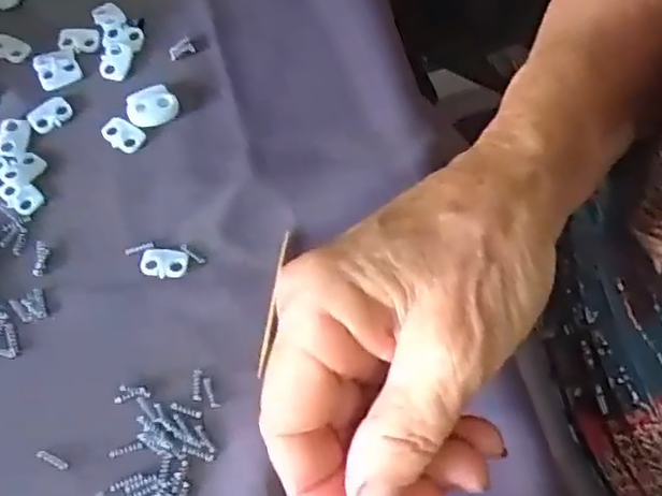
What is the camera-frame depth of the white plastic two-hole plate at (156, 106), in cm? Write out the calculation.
Edges: (125, 106), (179, 106)
Actual span across the line of sight ≈ 2.4 cm
Span in the image = 179 − 125 = 54 px
Focal length ≈ 690 px
Distance = focal length × actual span ÷ span in the image = 690 × 2.4 ÷ 54 = 30.7 cm
